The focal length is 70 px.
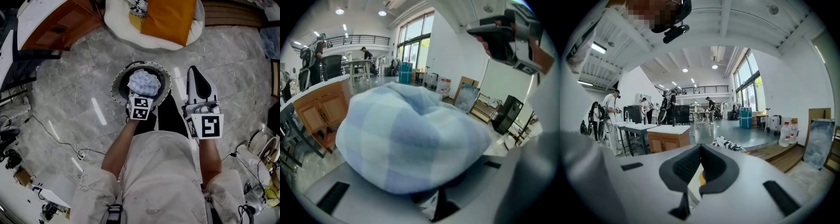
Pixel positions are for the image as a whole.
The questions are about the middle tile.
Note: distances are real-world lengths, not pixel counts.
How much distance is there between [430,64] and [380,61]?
20.581ft

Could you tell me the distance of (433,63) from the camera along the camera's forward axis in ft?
8.297

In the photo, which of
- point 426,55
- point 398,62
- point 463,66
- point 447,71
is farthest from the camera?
point 398,62

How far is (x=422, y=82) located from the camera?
119.94 inches

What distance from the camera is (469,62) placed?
1640 millimetres

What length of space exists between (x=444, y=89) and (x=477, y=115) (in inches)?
52.16

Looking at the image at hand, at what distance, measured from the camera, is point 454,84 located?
231.5cm

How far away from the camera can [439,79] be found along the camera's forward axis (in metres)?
2.272

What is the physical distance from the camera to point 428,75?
7.783 feet

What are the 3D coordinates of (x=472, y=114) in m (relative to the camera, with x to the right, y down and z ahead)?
(1.637, 0.074, 1.747)

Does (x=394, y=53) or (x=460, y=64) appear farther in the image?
(x=394, y=53)

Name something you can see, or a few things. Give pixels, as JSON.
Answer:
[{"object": "cloth", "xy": [411, 140]}]

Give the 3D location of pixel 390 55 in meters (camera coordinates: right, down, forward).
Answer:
(-2.578, -5.039, 4.566)

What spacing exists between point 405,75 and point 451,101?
7.338ft

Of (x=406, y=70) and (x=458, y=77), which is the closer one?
(x=458, y=77)

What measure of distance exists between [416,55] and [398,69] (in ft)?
6.572

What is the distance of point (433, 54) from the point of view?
7.759 feet

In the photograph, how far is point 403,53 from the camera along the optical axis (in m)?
3.980
